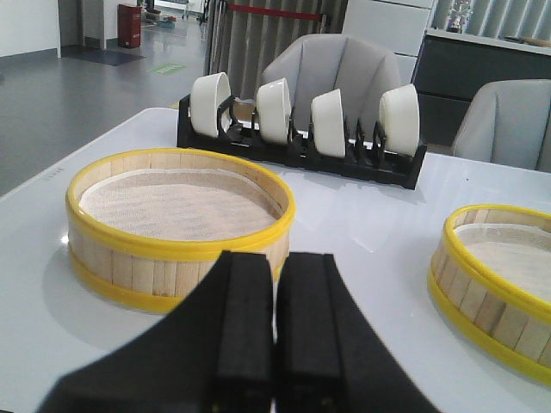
> Compute the depth of the surface at (353, 163) in camera coordinates. (Unit: cm)
approx. 69.0 cm
> Does the surface at (485, 360) fall at a range of less than 20 cm from the camera? Return a boolean.
false
> Need depth of the surface at (224, 139) from the camera. (Unit: cm)
approx. 70.2 cm
> Please determine how far apart the surface at (311, 311) and the surface at (224, 139) are. (Unit: cm)
approx. 62.9 cm
